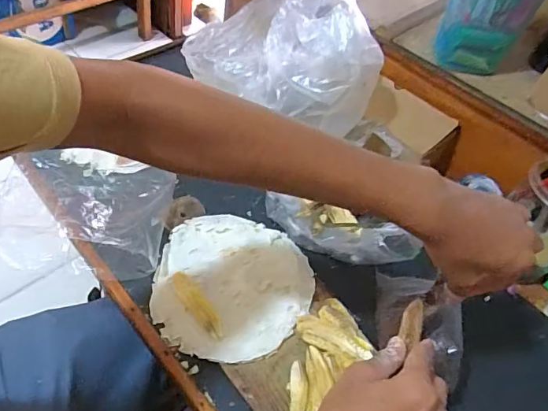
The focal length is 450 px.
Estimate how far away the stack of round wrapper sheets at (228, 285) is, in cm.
55.5
